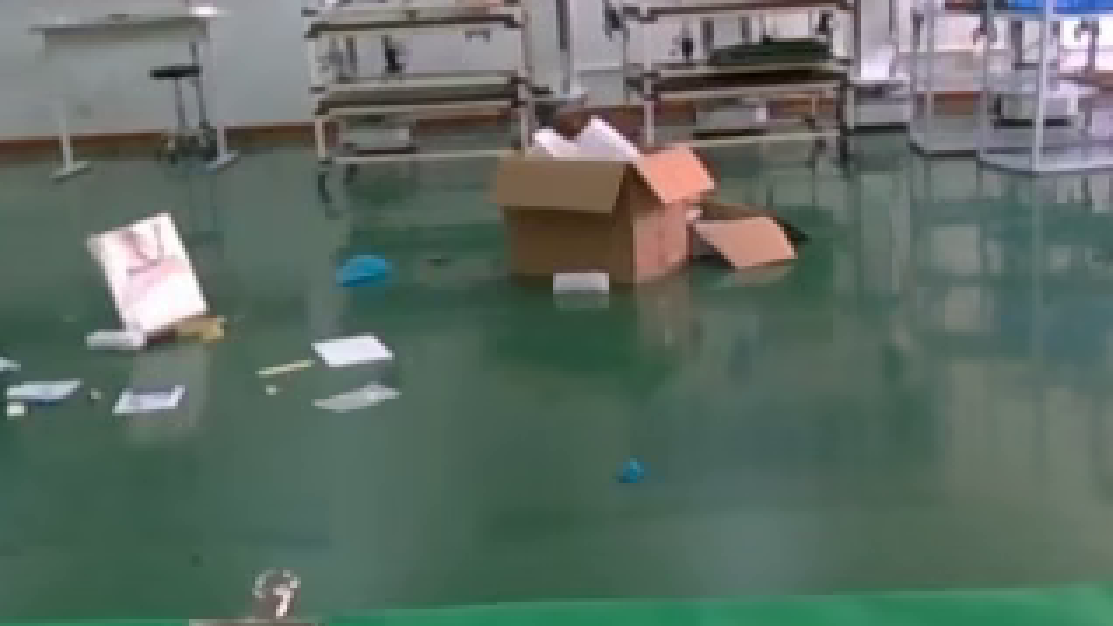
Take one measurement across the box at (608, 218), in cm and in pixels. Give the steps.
Physical size ≈ 58.4 cm
Edge pixels: (506, 223), (688, 215)
Size in pixels = √((688 - 506)² + (223 - 215)²) = 182 px
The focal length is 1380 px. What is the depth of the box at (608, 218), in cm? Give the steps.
Depth = focal length · physical size / size in pixels = 1380 · 58.4 / 182 = 442.8 cm
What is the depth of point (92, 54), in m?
6.551
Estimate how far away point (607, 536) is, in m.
2.847
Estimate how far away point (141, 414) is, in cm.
358.8
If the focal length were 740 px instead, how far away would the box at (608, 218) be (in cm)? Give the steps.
Depth = focal length · physical size / size in pixels = 740 · 58.4 / 182 = 237.5 cm
